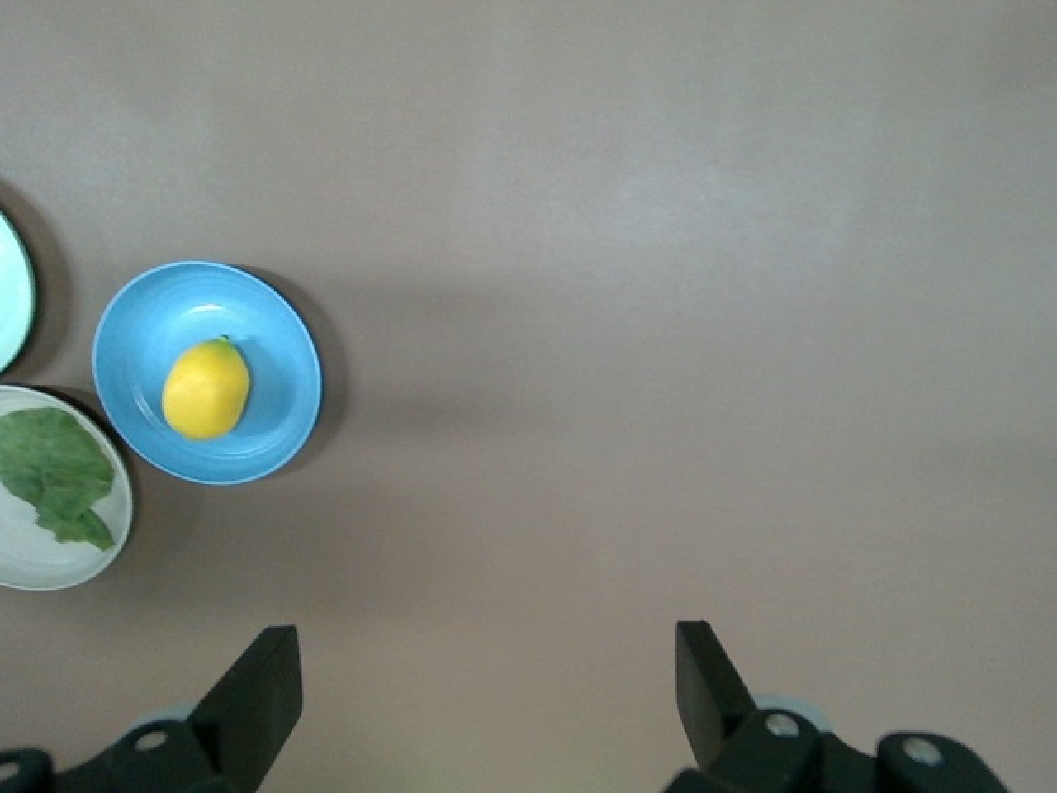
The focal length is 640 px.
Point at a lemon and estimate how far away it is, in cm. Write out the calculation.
Location: (207, 387)
Edge pixels: (171, 427), (242, 356)
Size in pixels = √((242 - 171)² + (427 - 356)²) = 100 px
True size ≈ 8.2 cm
Distance = focal length × true size / size in pixels = 640 × 8.2 / 100 = 52.5 cm
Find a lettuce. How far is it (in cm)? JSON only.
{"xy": [60, 470], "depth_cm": 58.6}
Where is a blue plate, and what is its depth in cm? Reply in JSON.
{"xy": [271, 357], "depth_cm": 56.8}
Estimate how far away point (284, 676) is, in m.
0.140
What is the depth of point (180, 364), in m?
0.523
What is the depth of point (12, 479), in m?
0.589
